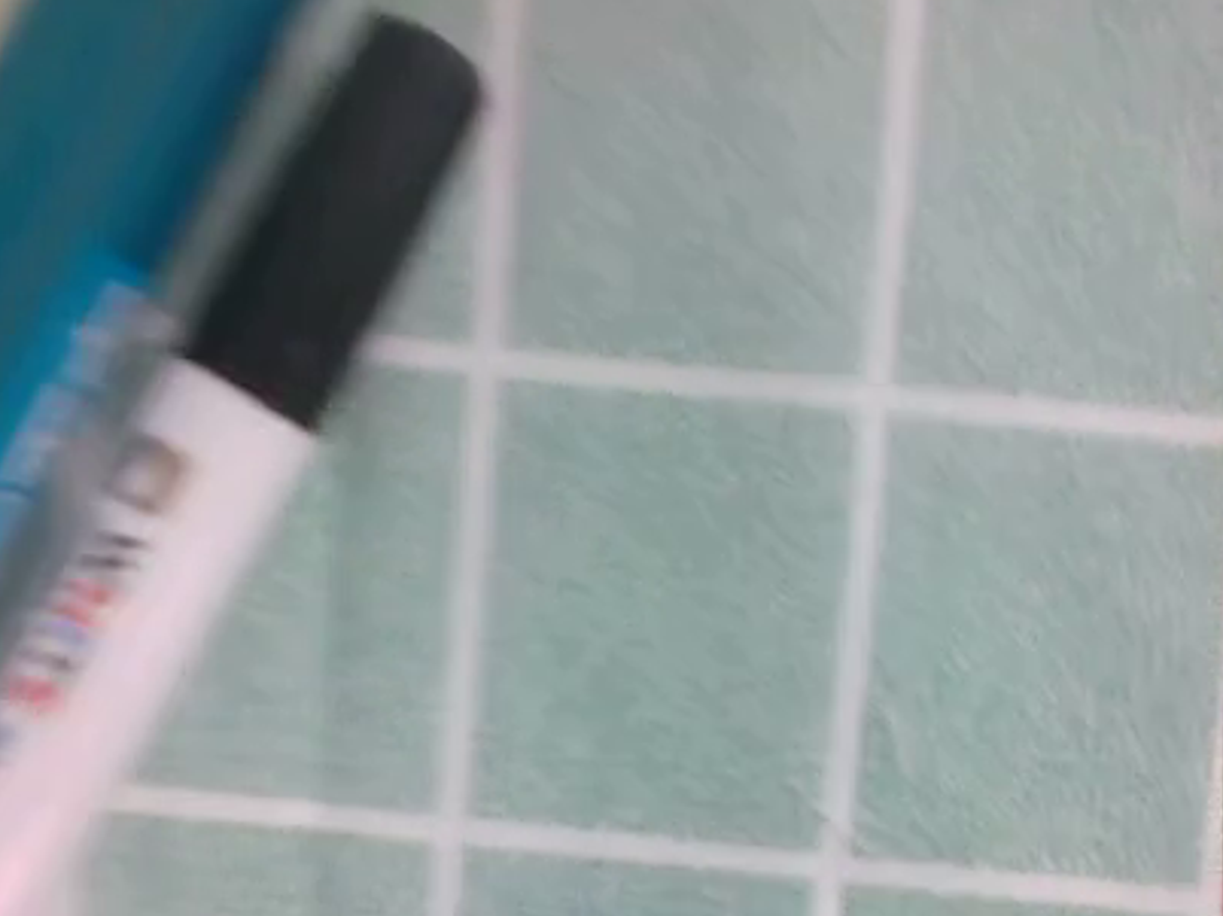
Measured across, the black cap comes to 0.5 inches.
The range from the camera to the black cap is 6.9 inches.
From one end to the other, the black cap is roughly 1.5 inches.
